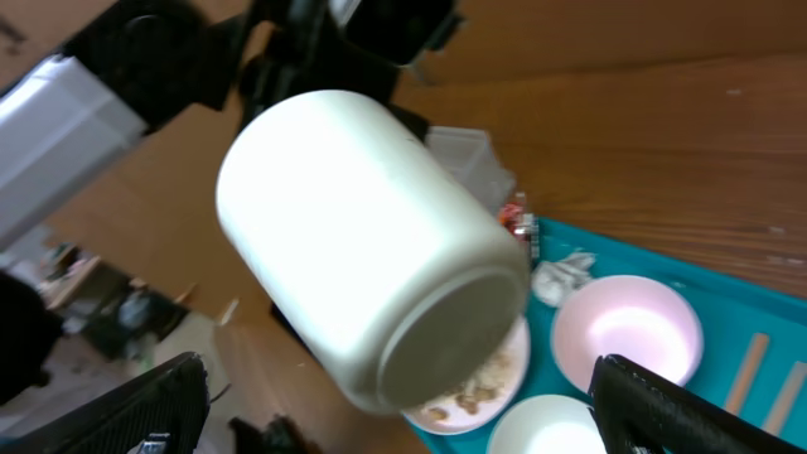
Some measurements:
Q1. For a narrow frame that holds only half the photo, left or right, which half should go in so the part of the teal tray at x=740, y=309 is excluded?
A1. left

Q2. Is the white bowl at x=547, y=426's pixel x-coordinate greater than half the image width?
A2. yes

